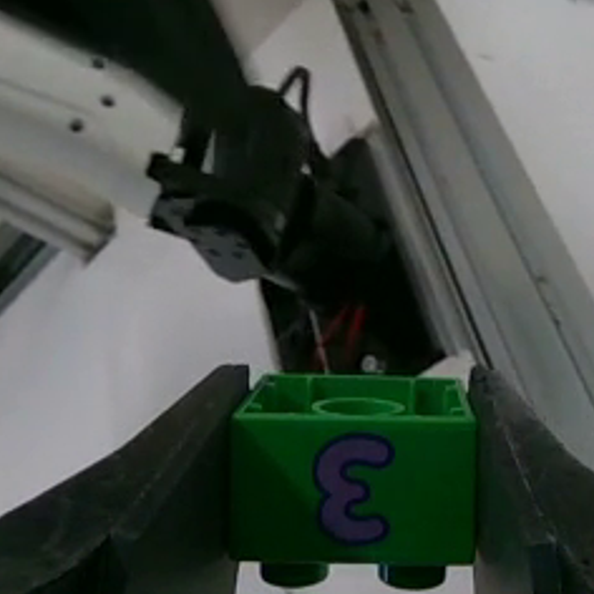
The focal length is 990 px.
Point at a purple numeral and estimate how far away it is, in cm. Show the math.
Pixel: (356, 451)
Opposite edges: (353, 436), (353, 544)
Size in pixels = 544 - 436 = 108 px
Real size ≈ 1.4 cm
Distance from the camera = focal length * real size / size in pixels = 990 * 1.4 / 108 = 12.8 cm
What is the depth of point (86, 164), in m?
0.493
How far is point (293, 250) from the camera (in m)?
0.540
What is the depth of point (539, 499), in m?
0.092
